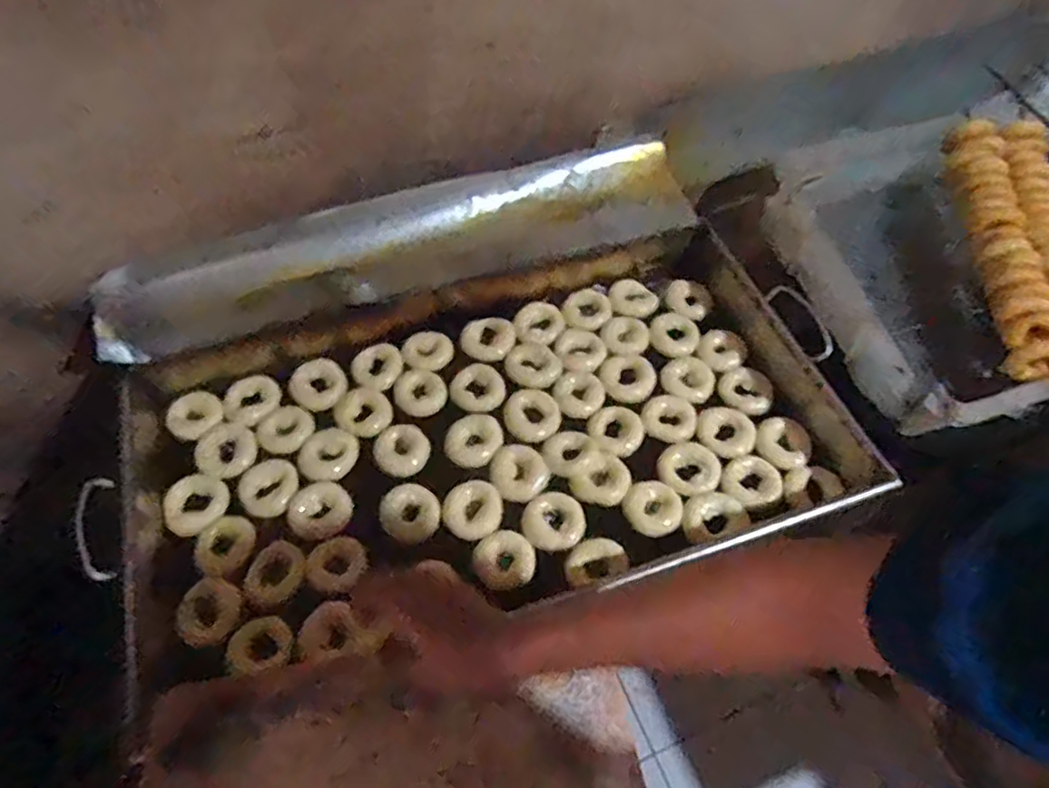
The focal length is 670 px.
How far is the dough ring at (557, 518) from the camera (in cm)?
84.4
